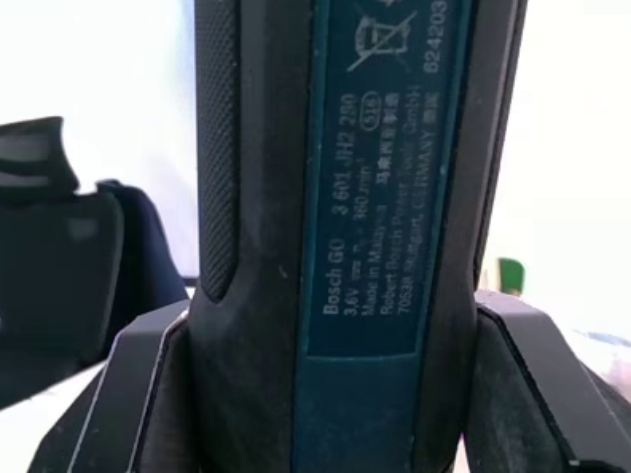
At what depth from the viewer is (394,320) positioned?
6.9 centimetres

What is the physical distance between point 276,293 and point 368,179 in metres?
0.016

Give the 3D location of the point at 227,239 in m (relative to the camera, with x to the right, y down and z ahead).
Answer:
(-0.010, 0.000, 0.068)

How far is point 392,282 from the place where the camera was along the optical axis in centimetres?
6.8

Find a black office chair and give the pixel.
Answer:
(21, 295)

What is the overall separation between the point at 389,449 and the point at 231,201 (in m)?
0.036

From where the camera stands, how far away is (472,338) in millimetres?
78

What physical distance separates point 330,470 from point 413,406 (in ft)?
0.042

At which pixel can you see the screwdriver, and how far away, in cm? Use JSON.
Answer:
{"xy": [351, 214], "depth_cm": 6.4}

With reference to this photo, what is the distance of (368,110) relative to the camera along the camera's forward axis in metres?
0.062

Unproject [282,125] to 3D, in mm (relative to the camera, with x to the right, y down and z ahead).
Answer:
(-3, -11, 62)

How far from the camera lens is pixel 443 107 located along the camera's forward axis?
63 mm

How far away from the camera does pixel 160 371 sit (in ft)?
0.224

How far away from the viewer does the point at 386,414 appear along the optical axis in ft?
0.240

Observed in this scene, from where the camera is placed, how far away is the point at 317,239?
0.065 m
